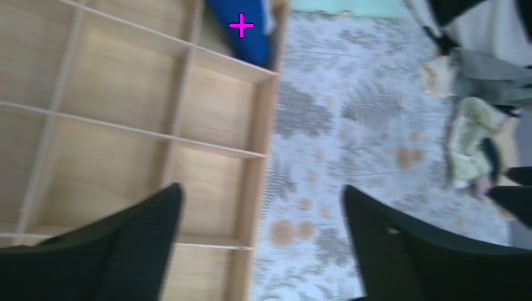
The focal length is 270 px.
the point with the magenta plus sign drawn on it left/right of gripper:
Left.
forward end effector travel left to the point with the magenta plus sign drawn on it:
23.8 cm.
